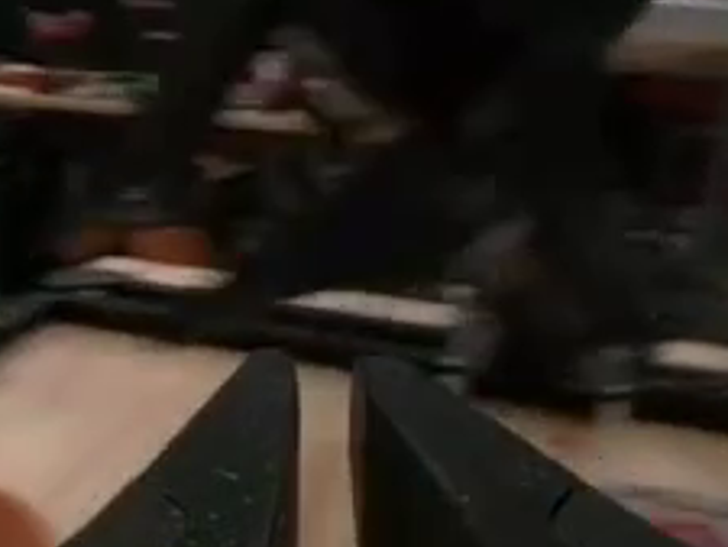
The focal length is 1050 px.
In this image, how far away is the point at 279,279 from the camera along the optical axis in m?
0.247

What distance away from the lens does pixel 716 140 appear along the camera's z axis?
2874 mm

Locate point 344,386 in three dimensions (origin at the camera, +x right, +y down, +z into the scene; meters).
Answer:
(-0.015, 0.078, 0.732)

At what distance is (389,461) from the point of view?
8.8 cm

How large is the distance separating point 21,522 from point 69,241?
3070 millimetres

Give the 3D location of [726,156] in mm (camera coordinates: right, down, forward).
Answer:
(955, -314, 2901)

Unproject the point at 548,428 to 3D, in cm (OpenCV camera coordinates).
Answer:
(11.5, 9.8, 69.2)

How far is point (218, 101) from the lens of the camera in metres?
0.254

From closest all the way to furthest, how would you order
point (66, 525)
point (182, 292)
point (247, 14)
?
point (247, 14)
point (66, 525)
point (182, 292)

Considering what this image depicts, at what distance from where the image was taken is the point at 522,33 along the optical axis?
0.235 metres

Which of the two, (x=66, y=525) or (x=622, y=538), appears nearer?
(x=622, y=538)

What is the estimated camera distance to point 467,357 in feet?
2.484

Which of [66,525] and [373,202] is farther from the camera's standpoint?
[66,525]

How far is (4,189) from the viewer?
3.039 metres

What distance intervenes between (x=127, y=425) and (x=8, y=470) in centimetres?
9.2

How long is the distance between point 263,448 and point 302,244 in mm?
166

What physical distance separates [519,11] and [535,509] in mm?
175

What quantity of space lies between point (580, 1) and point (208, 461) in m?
0.177

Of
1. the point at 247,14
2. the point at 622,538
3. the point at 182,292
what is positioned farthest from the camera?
the point at 182,292

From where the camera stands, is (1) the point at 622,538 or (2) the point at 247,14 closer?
(1) the point at 622,538

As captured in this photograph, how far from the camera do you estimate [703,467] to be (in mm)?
658

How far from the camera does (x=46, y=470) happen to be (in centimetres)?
56.5

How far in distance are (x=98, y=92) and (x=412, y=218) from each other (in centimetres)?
316.1
